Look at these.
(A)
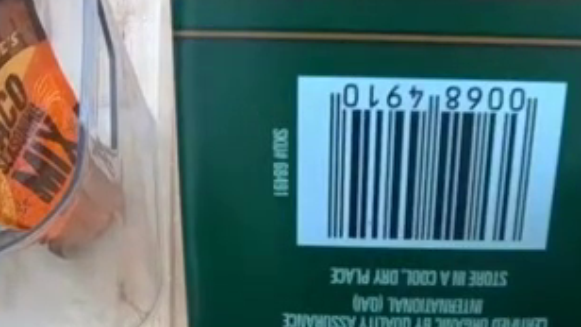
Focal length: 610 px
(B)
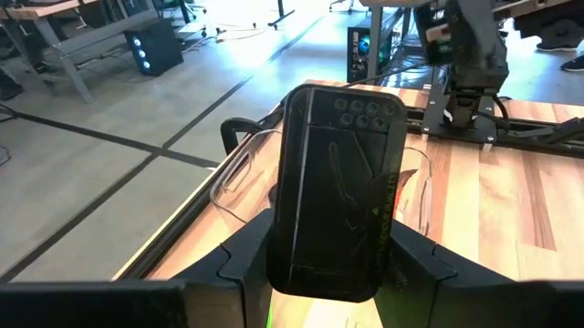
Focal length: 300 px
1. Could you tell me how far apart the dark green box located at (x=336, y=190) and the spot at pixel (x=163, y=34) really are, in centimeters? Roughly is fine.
381 cm.
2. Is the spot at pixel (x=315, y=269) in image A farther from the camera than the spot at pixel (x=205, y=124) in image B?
Nope.
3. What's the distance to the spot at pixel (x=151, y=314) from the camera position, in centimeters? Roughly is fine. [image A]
28 cm.
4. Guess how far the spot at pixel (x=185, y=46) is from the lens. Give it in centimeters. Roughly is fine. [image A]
7 cm.
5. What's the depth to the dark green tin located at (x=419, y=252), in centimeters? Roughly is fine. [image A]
7 cm.
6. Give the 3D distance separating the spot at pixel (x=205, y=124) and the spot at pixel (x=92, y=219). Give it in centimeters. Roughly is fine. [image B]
106 cm.
